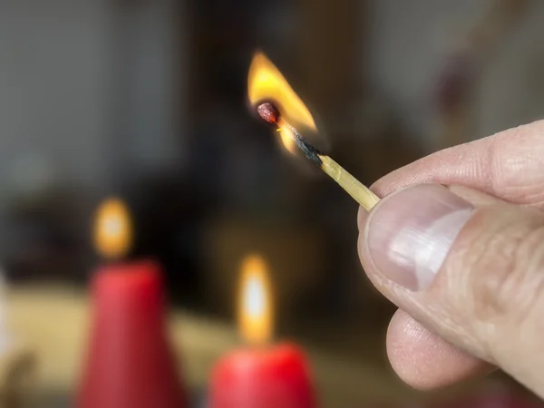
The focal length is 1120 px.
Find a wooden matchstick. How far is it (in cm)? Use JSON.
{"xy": [322, 160], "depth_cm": 17.5}
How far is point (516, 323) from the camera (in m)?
0.164
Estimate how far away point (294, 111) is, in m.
0.191
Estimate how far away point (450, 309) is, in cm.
17.2
